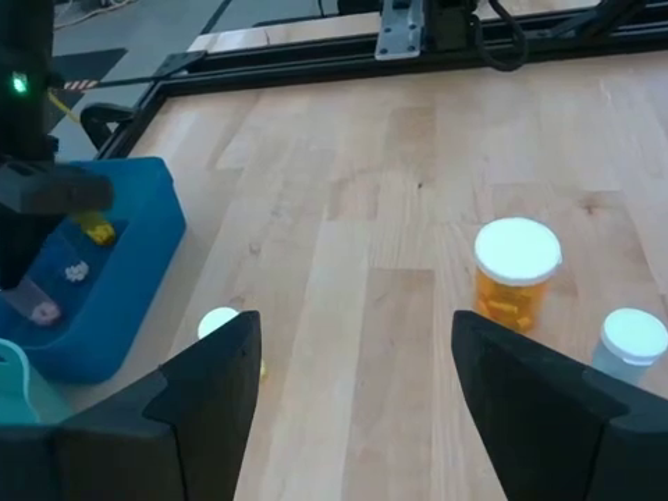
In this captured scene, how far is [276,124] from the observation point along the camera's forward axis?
49.9 cm

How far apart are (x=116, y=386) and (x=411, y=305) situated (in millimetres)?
218

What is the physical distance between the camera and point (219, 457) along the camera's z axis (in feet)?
0.25

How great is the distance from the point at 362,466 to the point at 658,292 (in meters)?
0.22

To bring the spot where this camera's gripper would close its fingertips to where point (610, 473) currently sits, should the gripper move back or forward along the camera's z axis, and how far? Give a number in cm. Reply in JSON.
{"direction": "back", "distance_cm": 5.1}

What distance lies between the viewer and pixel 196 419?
65 millimetres

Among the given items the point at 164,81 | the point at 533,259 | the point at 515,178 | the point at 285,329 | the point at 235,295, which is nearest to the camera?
the point at 533,259

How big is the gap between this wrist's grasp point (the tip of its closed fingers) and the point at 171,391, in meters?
0.05

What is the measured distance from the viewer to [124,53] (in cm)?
289.0

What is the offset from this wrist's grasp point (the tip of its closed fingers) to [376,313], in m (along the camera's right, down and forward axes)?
(0.023, 0.024, 0.209)

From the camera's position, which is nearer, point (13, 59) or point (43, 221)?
point (13, 59)

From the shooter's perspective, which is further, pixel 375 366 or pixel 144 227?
pixel 144 227

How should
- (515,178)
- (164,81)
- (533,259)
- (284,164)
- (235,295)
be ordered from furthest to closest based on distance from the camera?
(164,81), (284,164), (515,178), (235,295), (533,259)

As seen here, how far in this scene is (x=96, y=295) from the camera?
0.961 ft

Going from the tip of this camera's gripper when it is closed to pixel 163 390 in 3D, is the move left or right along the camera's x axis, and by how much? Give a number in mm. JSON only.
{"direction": "left", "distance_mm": 32}

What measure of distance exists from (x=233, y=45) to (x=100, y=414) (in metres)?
0.68

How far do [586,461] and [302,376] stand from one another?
246 millimetres

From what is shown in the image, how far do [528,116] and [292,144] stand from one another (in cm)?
23.0

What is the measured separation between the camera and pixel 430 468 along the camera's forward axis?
248 mm

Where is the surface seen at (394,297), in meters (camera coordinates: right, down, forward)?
(0.043, 0.033, 0.325)

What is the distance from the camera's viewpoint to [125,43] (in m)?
2.99

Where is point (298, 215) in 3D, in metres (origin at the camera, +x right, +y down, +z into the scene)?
(-0.032, -0.031, 0.399)

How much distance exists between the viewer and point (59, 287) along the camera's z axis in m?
0.39

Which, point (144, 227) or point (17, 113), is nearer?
point (17, 113)

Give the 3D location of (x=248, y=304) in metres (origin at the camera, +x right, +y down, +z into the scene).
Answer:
(-0.066, 0.041, 0.343)

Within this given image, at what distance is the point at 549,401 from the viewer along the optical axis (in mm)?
70

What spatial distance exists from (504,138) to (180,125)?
14.28 inches
